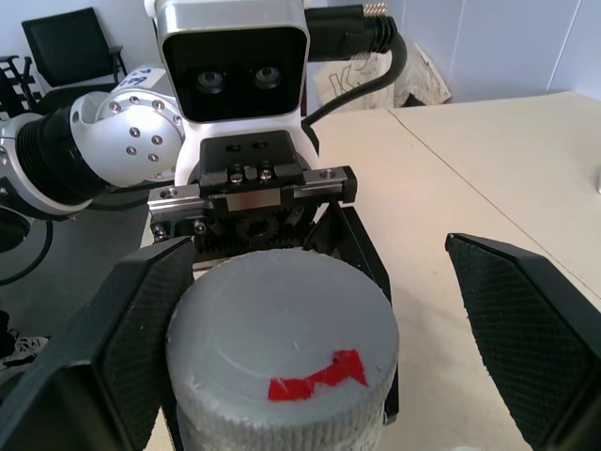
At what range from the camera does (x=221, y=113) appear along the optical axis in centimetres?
13.6

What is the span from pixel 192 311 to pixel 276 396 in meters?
0.025

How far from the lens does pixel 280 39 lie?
0.111 m

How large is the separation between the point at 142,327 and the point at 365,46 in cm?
12.8

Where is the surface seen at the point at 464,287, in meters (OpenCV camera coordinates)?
(0.042, 0.016, 0.092)

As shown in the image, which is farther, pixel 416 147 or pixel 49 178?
pixel 416 147

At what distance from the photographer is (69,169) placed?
0.234m

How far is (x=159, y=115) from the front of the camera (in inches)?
8.56

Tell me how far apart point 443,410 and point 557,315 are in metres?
0.212

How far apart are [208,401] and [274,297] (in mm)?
24

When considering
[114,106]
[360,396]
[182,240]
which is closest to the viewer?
[360,396]

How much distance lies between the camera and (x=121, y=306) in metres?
0.062

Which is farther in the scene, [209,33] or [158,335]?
[209,33]

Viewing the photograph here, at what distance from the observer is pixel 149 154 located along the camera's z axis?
0.229m

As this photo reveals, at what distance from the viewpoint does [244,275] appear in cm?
8.2

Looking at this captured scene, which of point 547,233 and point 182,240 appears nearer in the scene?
point 182,240

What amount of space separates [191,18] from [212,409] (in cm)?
9.9

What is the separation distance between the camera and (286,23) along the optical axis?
10.8cm

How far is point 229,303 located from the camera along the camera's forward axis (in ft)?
0.246

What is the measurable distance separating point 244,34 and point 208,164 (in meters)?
0.045

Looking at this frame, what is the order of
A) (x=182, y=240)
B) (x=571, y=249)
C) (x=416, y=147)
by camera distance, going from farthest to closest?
(x=416, y=147), (x=571, y=249), (x=182, y=240)

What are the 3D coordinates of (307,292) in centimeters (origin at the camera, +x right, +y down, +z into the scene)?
(0.3, 1.5, 8.4)

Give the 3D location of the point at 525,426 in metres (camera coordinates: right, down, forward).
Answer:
(0.044, 0.038, 0.069)
